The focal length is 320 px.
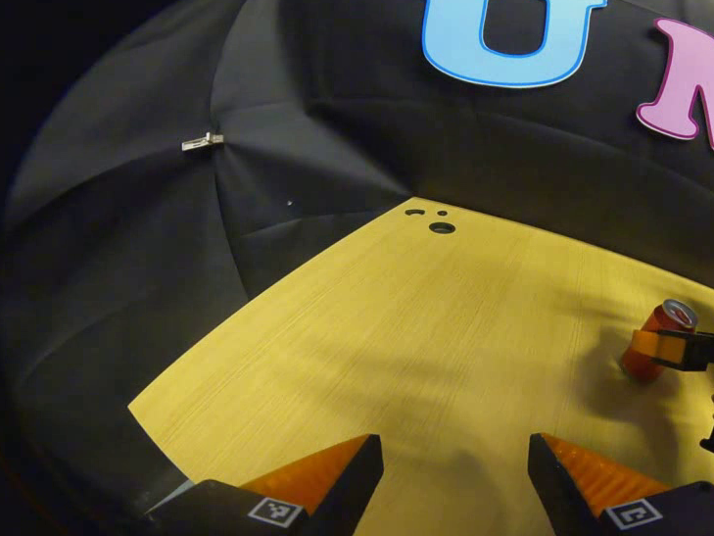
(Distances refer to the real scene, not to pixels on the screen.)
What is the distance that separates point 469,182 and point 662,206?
0.402 metres

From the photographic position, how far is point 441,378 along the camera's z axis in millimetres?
309

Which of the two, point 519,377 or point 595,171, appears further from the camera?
point 595,171

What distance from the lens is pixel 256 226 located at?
2.567ft

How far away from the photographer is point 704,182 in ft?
0.886

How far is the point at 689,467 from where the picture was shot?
0.116 meters

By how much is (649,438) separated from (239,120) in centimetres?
93.7

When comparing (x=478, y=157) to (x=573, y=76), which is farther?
(x=478, y=157)

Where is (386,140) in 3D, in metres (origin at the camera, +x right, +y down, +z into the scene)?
(0.044, -0.326, 0.669)

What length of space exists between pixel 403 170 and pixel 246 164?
0.378 m

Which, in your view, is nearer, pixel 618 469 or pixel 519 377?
pixel 618 469

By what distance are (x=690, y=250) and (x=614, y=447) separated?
19.81 inches

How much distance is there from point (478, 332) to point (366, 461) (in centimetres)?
28.4

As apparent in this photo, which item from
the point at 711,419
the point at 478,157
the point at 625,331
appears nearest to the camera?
the point at 711,419

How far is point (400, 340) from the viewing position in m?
0.368

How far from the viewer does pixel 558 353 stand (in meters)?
0.312

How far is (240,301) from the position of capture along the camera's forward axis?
2.684 feet

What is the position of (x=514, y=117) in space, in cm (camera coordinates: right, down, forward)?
(25.4, -32.5, 46.7)

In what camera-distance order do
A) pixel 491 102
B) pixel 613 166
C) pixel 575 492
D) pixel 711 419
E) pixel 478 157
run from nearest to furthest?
pixel 575 492, pixel 711 419, pixel 613 166, pixel 491 102, pixel 478 157

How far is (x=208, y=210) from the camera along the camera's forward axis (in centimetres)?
66.8

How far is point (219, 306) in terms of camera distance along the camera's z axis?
0.768 metres

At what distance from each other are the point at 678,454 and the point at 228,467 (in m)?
0.470

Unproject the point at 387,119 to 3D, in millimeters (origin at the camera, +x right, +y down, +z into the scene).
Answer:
(37, -368, 626)
